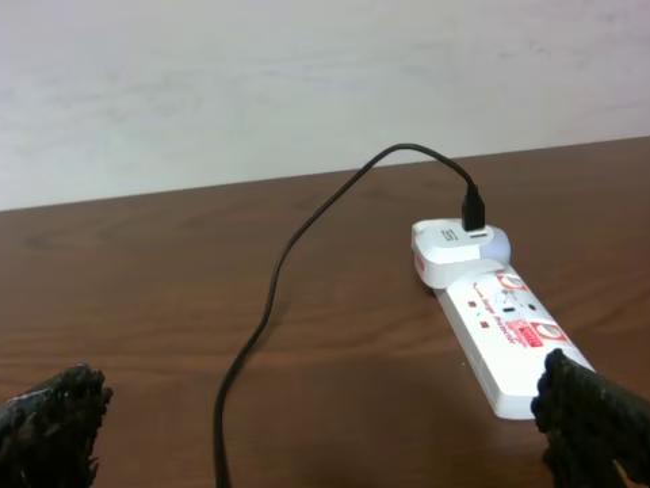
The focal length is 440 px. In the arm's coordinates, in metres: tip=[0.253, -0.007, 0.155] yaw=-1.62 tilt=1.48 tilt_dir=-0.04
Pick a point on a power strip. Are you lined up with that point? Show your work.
Power strip: at (505, 332)
Where the gripper would land, going straight down: below the picture
Gap right in the picture ≈ 0.116 m
Gap up in the picture ≈ 0.162 m
Picture right, in the arm's axes = (cos(yaw), sin(yaw)) = (cos(-1.62), sin(-1.62)) = (-0.049, -0.999)
Picture up, in the arm's axes = (-sin(yaw), cos(yaw)) = (0.999, -0.049)
Move = gap right * picture right + gap up * picture up = 0.116 * (-0.049, -0.999) + 0.162 * (0.999, -0.049) = (0.156, -0.124) m
Target = tip + move = (0.253, -0.007) + (0.156, -0.124) = (0.409, -0.131) m
Distance to move = sqrt(0.156^2 + (-0.124)^2) = 0.199 m
Lined up (within 0.02 m)? 0.199 >= 0.02, so no
